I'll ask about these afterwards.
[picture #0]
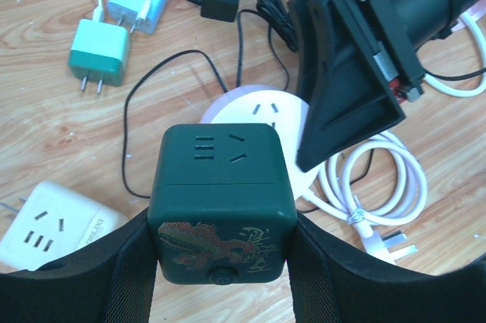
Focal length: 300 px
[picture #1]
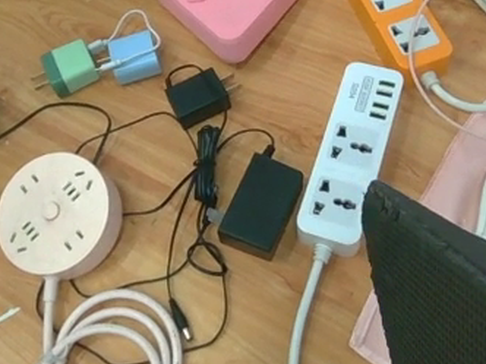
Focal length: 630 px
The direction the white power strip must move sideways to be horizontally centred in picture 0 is right.
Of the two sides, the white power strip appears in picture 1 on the right.
